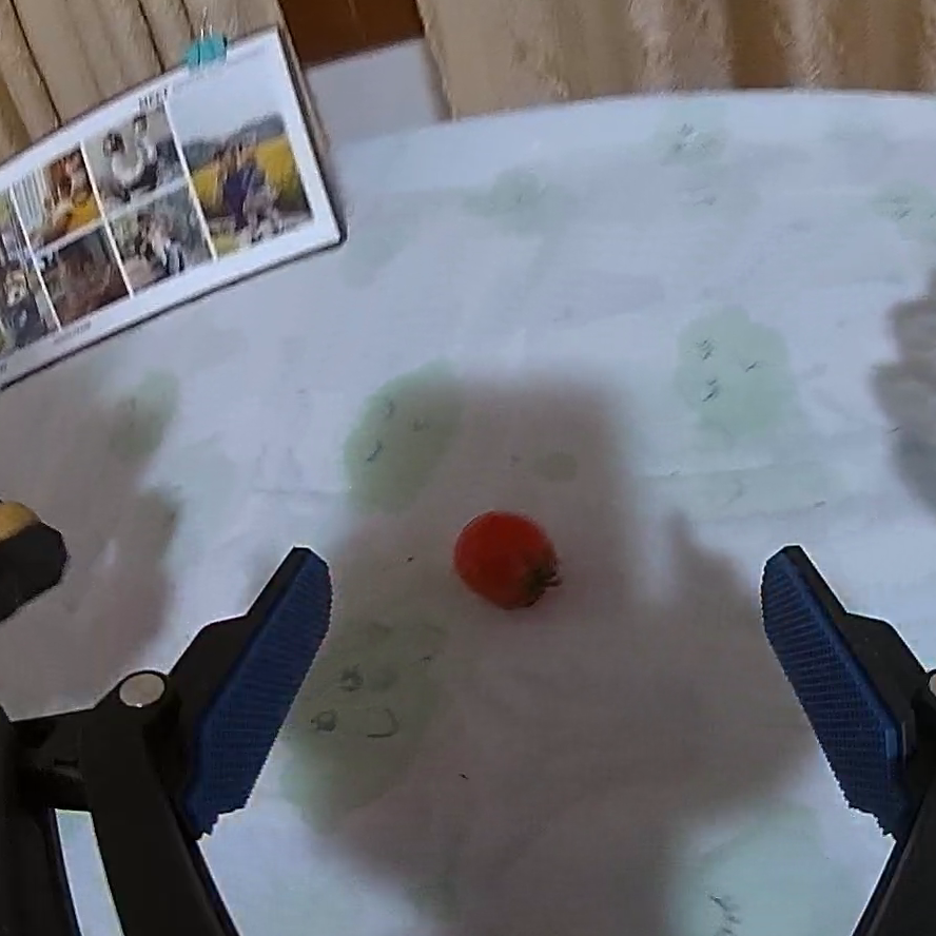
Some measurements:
Input: Jaw opening for the small red tomato @ x=503, y=553? (Unit: m)
Output: 0.028 m
Input: Estimate the camera's range to the small red tomato @ x=503, y=553. (Unit: m)
Output: 0.167 m
